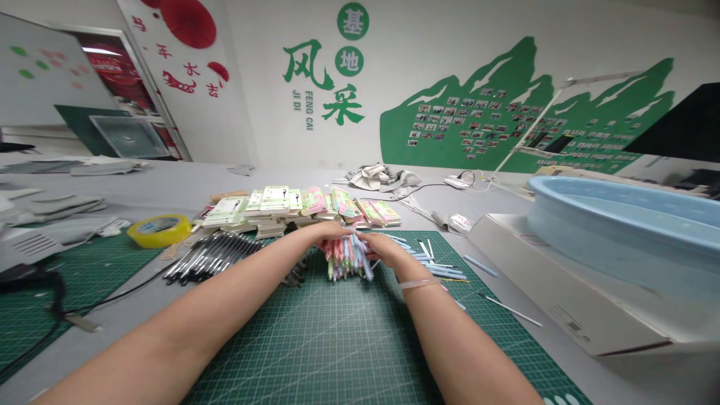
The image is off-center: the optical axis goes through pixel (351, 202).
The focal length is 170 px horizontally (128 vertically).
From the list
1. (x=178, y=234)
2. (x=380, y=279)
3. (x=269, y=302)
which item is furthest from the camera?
(x=178, y=234)

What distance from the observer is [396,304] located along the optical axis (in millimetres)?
341

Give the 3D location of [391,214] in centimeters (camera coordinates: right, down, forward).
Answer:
(14.9, 6.1, 64.3)

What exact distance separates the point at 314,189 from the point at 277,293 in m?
0.431

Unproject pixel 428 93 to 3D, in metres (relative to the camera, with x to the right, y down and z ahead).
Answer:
(1.087, -1.995, 2.418)

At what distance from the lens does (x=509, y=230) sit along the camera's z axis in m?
0.444

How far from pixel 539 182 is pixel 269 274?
63.0cm

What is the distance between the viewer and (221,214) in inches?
20.76

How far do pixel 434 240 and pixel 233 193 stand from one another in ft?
2.552

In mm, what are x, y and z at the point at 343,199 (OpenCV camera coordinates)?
(-24, -9, 631)

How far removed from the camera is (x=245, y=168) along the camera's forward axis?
3.494 ft

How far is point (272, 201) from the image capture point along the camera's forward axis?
49.2cm

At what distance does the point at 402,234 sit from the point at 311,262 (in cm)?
30.3

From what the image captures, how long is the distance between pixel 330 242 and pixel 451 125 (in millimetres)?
3528

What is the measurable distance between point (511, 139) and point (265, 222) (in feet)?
14.959

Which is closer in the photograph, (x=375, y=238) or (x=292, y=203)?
(x=375, y=238)

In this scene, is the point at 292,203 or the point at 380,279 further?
the point at 292,203

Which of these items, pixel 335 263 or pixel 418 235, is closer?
pixel 335 263

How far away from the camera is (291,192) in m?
0.623

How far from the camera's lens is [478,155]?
3.409 meters

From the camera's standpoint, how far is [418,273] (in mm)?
295

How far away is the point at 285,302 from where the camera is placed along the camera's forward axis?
1.085 ft

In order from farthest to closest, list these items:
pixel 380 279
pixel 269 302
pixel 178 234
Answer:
pixel 178 234
pixel 380 279
pixel 269 302
